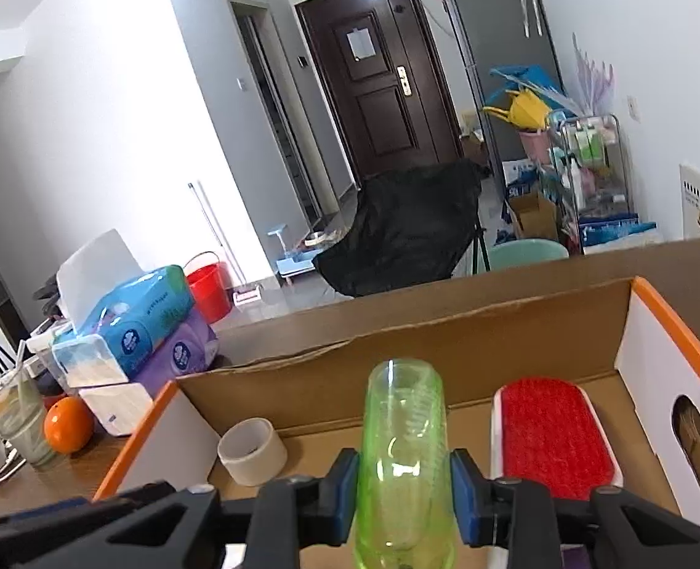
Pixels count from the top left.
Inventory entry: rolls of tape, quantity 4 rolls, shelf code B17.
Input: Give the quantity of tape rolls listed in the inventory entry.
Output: The entry lists 4 rolls of tape.
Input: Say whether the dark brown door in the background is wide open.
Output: No, it's closed.
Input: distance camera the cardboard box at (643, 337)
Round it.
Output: 0.2 m
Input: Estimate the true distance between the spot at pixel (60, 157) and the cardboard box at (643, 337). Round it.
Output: 3.6 m
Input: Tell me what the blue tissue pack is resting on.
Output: The blue tissue pack is resting on a purple pack.
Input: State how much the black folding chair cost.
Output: I can't tell the chair's price from a photo.
